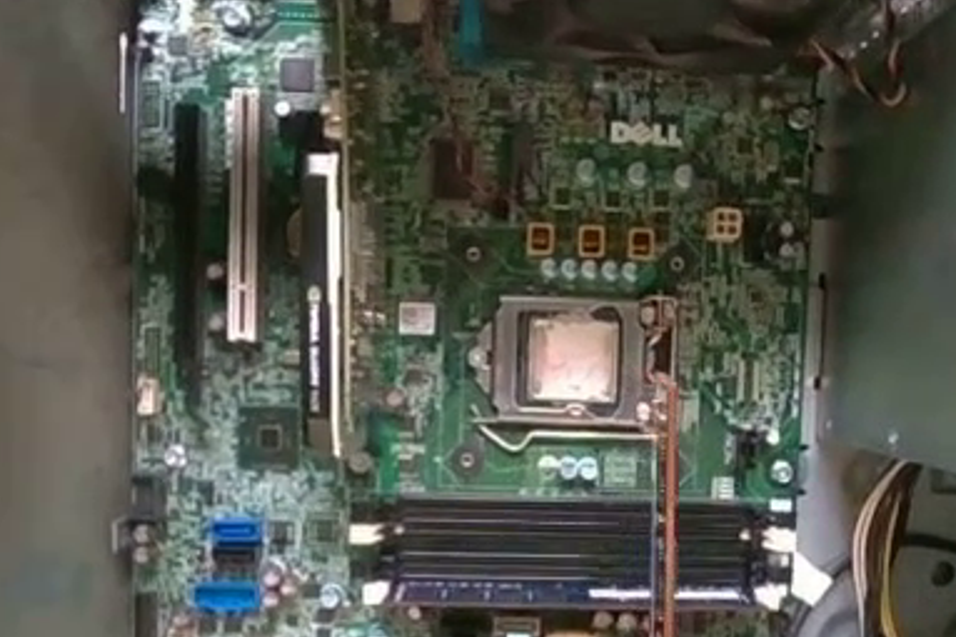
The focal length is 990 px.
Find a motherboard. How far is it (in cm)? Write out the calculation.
Position in the image: (425, 266)
Edge pixels: (135, 330), (803, 352)
Span in the image = sqrt((803 - 135)^2 + (352 - 330)^2) = 668 px
Real span: about 24.4 cm
Depth = focal length * real span / span in the image = 990 * 24.4 / 668 = 36.2 cm
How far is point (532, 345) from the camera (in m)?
0.358
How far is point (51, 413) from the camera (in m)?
0.297
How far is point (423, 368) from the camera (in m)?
0.361
